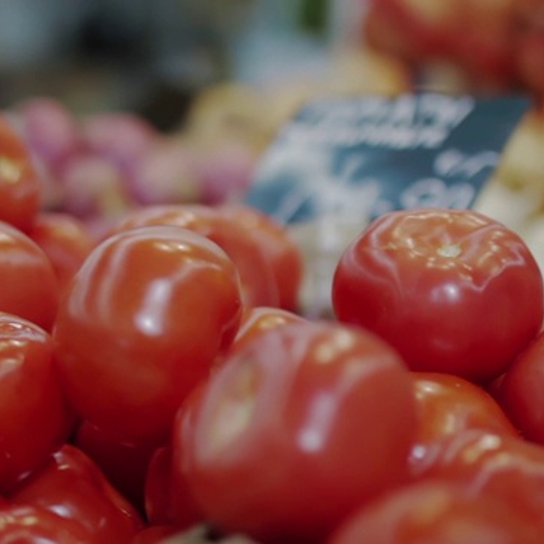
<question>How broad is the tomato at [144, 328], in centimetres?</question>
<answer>6.4 centimetres</answer>
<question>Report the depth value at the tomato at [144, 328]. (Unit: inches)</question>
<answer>19.8 inches from the camera.</answer>
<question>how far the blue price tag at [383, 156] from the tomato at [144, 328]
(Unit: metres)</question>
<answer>Around 0.331 metres.</answer>
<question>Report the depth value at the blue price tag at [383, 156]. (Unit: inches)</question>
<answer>Looks like 31.6 inches.</answer>
